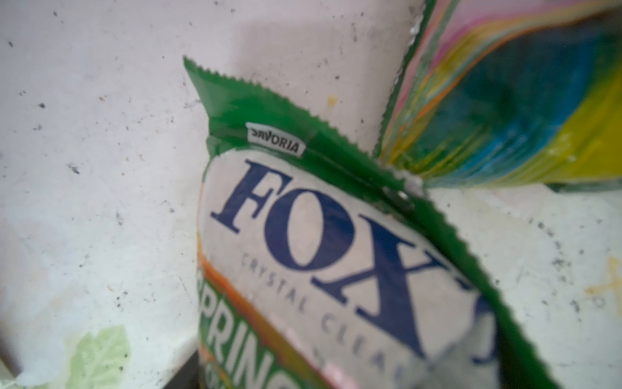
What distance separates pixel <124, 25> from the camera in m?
0.097
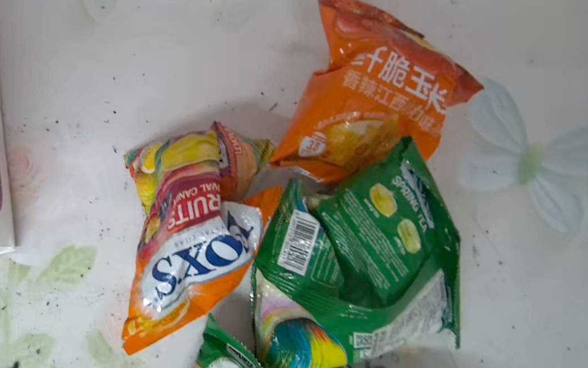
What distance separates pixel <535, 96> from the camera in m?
0.339
